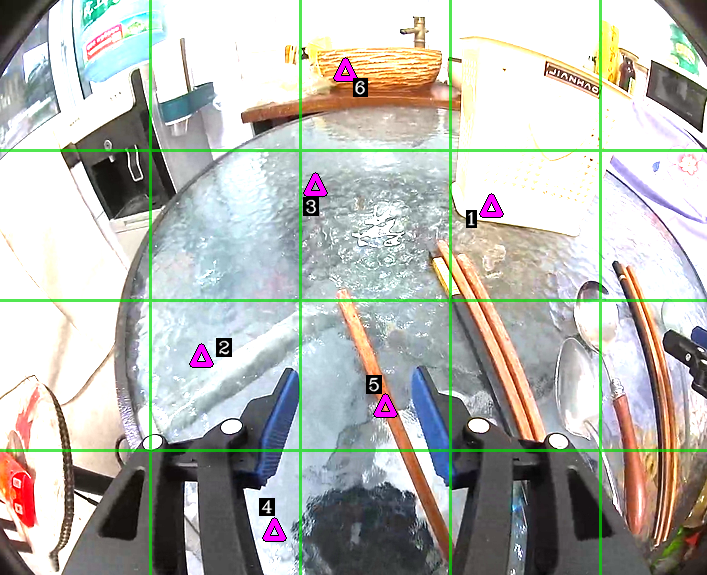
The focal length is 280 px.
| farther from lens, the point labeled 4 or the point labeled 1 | the point labeled 1 |
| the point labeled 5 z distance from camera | 128 millimetres |
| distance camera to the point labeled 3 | 280 millimetres |
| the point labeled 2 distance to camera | 153 millimetres |
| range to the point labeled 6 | 602 millimetres |
